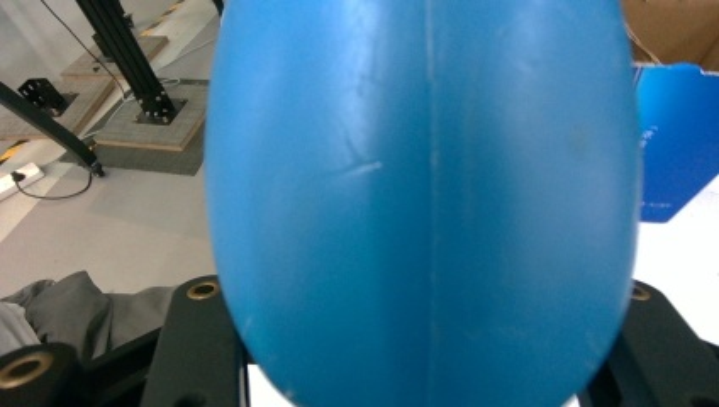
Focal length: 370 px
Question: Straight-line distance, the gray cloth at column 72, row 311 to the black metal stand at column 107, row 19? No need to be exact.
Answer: 48 in.

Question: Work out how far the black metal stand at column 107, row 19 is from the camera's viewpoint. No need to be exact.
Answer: 48 in.

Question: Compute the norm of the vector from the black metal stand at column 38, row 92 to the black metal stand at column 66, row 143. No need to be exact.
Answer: 20 in.

